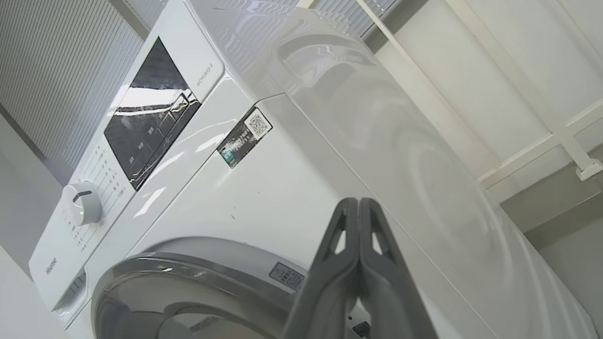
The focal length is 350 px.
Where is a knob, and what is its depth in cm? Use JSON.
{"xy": [80, 196], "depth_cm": 40.5}
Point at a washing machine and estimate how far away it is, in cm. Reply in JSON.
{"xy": [264, 125], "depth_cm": 29.6}
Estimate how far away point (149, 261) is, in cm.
34.4
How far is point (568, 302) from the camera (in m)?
0.659
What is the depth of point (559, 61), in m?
0.991
